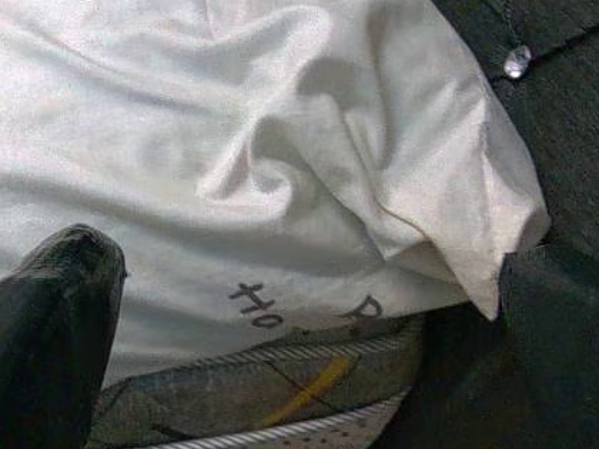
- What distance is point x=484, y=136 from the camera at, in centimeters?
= 30.0
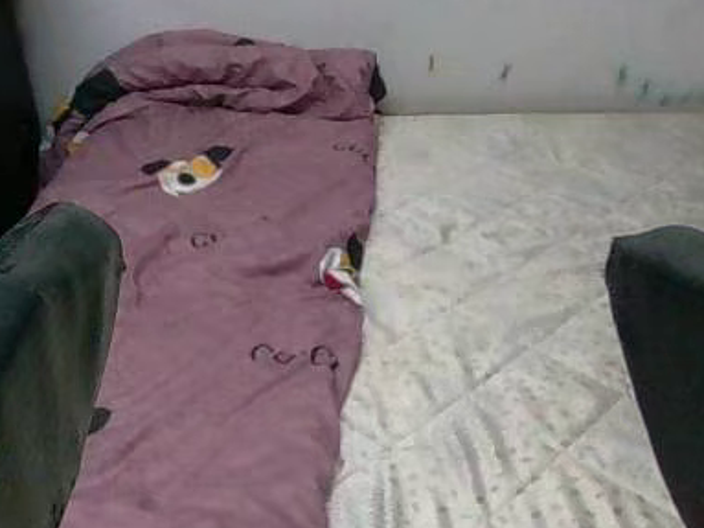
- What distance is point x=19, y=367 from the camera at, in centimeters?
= 6.6
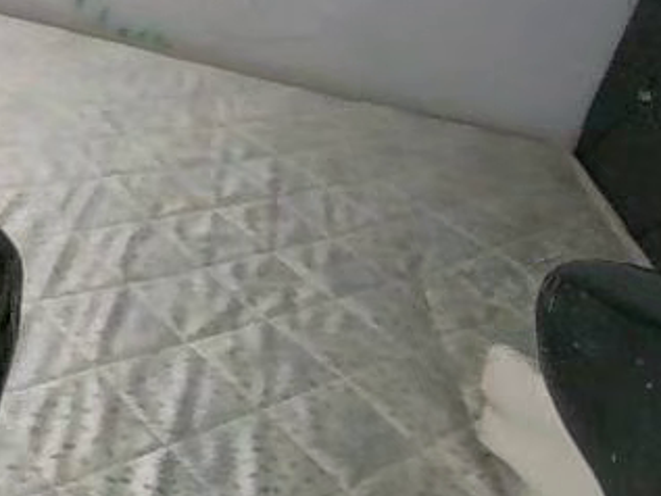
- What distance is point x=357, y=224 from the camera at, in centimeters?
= 104.2
